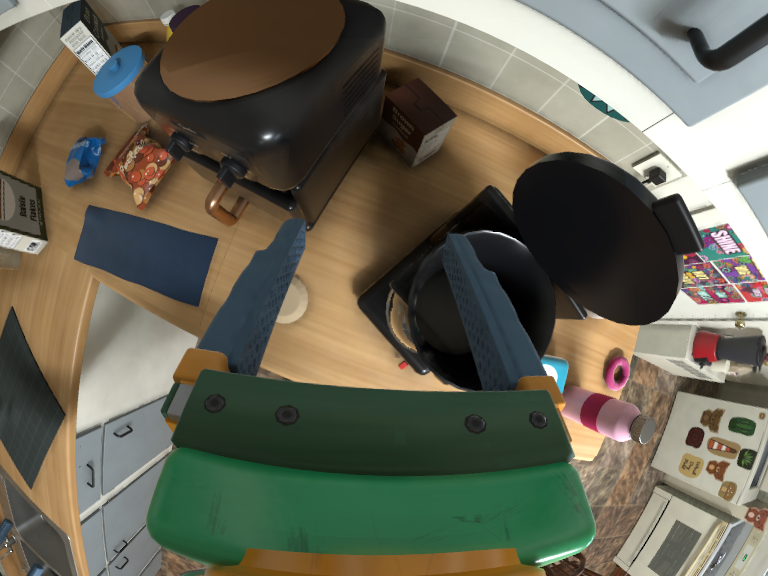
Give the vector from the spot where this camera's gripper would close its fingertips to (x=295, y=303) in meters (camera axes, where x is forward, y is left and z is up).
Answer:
(0.365, 0.147, -0.052)

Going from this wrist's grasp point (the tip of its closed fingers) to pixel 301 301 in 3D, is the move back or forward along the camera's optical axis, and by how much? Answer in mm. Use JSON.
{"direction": "forward", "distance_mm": 368}

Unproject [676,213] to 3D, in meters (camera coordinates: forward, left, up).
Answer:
(0.111, -0.150, 0.038)

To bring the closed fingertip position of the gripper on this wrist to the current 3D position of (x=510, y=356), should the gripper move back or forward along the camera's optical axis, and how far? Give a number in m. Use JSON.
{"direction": "back", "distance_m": 0.076}

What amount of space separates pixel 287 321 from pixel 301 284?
6.9 centimetres

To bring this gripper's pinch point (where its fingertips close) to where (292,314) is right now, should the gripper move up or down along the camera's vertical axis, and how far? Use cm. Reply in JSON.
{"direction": "down", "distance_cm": 7.1}

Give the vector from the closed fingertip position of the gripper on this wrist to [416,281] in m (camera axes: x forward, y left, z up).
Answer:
(0.097, -0.031, -0.020)

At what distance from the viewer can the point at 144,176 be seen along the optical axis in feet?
1.598

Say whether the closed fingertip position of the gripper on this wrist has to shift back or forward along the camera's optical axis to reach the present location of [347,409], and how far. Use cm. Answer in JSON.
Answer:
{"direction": "back", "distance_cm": 10.8}

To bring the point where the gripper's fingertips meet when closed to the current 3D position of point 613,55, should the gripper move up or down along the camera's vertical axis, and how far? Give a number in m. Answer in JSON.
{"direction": "up", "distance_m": 0.100}

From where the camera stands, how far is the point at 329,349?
548 mm

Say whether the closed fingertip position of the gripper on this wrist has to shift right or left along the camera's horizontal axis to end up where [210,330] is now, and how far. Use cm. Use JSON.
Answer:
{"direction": "left", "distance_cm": 4.7}

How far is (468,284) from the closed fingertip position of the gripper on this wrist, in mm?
61

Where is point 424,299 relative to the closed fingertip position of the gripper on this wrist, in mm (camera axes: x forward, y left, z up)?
(188, -50, -38)

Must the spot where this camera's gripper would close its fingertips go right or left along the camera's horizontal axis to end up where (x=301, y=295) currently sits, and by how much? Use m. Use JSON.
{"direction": "left", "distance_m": 0.137}

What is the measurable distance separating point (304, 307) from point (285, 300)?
3.5 cm

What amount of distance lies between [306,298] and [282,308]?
0.149 ft

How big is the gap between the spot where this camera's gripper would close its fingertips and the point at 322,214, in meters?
0.424

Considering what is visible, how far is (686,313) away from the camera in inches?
40.41

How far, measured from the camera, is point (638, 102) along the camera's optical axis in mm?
136
